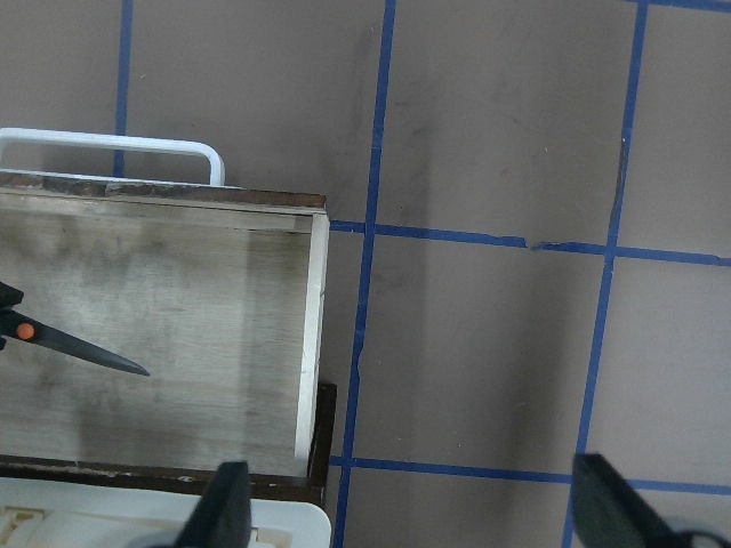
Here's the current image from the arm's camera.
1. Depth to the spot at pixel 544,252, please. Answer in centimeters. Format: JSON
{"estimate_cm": 52.3}
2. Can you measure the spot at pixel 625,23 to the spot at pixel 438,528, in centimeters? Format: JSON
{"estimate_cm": 53.6}
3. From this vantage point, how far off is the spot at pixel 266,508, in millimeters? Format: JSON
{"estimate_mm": 320}
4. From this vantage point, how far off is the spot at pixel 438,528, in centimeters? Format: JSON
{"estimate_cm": 55.2}
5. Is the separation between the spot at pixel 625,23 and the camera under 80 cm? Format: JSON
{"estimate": true}
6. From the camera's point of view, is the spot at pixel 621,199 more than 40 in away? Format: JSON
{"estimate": false}
